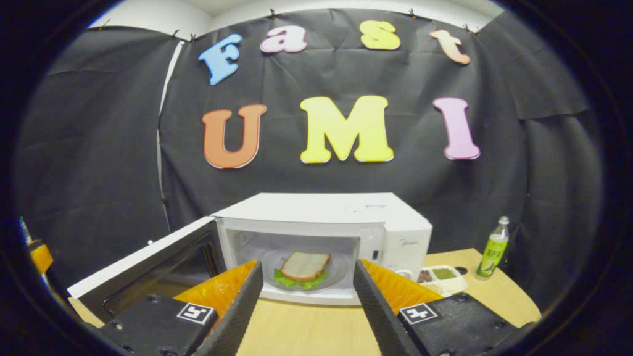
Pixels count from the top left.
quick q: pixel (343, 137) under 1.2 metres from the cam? Yes.
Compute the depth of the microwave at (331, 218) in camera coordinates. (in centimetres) Estimated at 36.1 centimetres.
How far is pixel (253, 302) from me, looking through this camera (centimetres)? The camera is 10.3 centimetres from pixel (253, 302).
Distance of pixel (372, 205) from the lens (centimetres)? I'd say 45.5 centimetres.
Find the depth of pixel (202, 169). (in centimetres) 76.4 centimetres.
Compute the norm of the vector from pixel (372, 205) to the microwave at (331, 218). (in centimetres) Looks like 14.1 centimetres.
